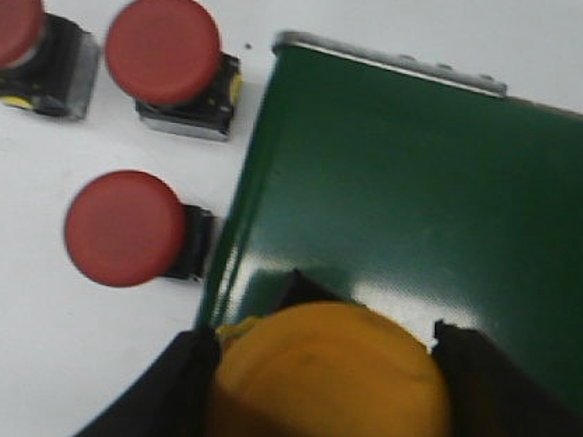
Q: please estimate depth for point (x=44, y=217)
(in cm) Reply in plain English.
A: Measured from the camera, point (x=44, y=217) is 29.8 cm away.
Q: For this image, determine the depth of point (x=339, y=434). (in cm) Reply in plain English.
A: In camera coordinates, point (x=339, y=434) has a depth of 10.3 cm.
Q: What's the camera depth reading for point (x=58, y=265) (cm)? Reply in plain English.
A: The picture puts point (x=58, y=265) at a depth of 29.6 cm.
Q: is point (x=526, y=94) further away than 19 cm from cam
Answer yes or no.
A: yes
